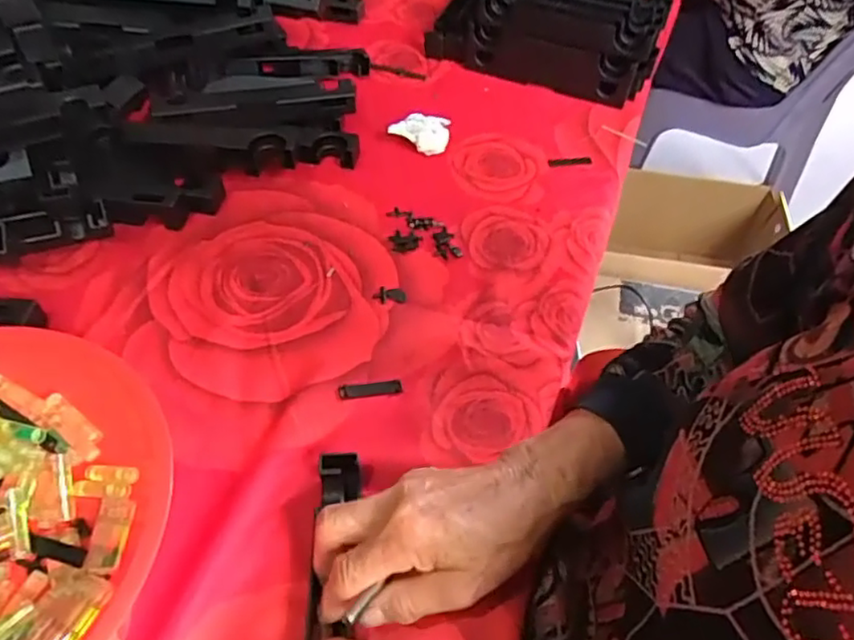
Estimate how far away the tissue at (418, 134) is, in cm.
66.1
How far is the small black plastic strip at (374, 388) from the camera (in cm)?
46.3
